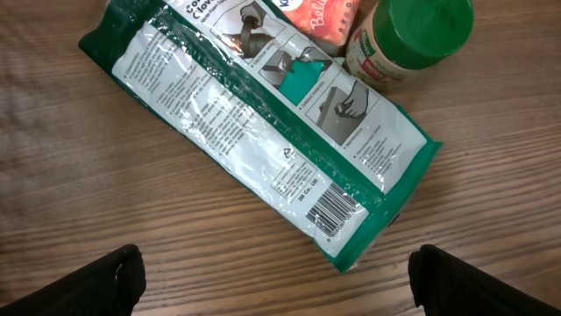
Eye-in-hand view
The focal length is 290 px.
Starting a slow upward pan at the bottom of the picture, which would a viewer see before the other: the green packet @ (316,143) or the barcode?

The barcode

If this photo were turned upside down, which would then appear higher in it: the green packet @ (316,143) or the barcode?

The barcode

